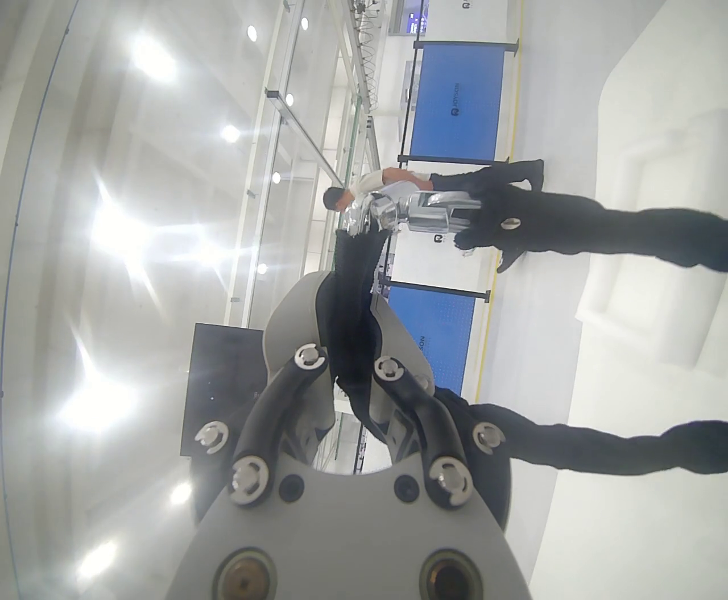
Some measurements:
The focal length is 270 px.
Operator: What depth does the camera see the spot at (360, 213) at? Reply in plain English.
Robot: It's roughly 0.10 m from the lens.
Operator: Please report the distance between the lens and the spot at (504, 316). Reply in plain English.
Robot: The camera is 2.59 m from the spot at (504, 316).
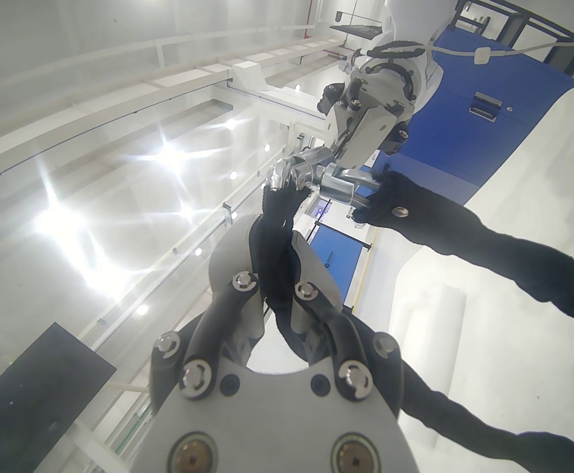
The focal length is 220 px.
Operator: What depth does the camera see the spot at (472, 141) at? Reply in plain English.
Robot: It's roughly 0.80 m from the lens.
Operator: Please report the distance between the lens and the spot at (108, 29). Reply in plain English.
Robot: The camera is 2.75 m from the spot at (108, 29).
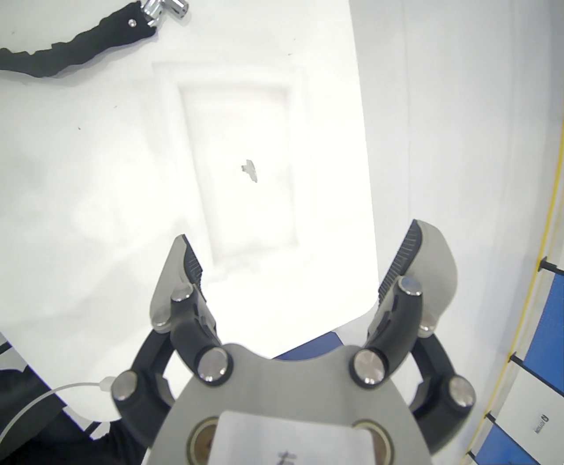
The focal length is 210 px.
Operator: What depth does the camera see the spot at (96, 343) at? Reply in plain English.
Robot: It's roughly 0.27 m from the lens.
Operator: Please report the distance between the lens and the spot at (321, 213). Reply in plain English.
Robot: The camera is 0.34 m from the spot at (321, 213).
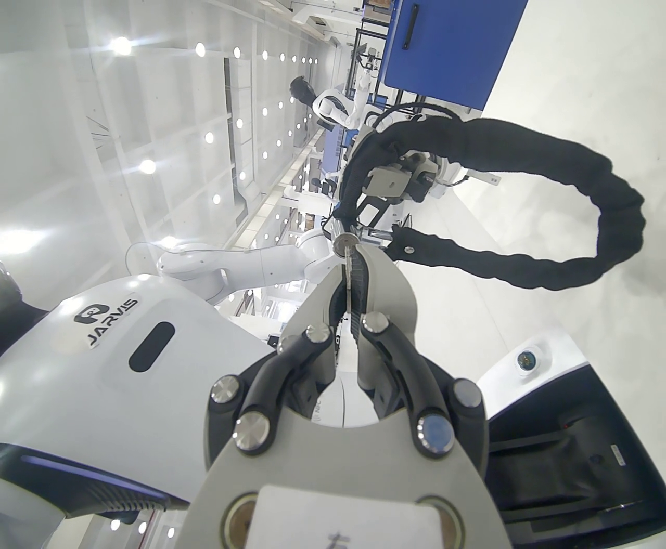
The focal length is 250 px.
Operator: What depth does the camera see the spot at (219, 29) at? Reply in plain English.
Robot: It's roughly 3.94 m from the lens.
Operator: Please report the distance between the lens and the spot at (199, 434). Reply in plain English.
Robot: The camera is 0.28 m from the spot at (199, 434).
